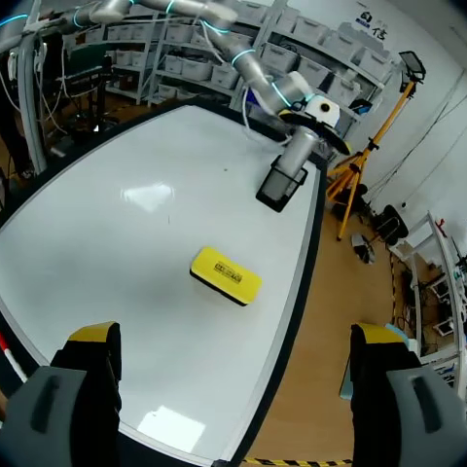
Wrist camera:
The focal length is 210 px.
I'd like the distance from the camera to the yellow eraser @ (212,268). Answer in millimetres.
312 mm
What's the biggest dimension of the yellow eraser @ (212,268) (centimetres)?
11.0 cm
